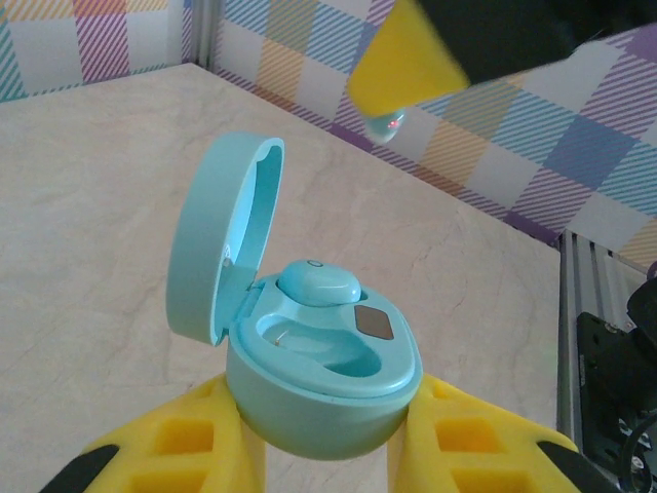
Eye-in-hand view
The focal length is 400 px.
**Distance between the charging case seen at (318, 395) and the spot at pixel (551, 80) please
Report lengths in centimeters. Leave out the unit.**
65.9

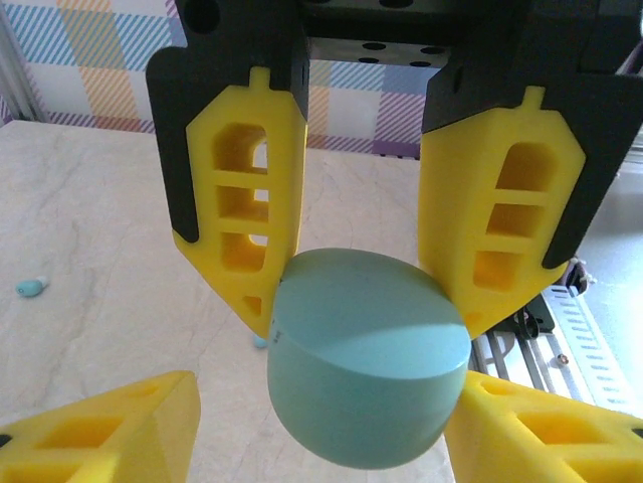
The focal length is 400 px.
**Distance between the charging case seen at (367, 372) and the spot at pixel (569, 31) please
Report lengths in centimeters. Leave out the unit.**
6.3

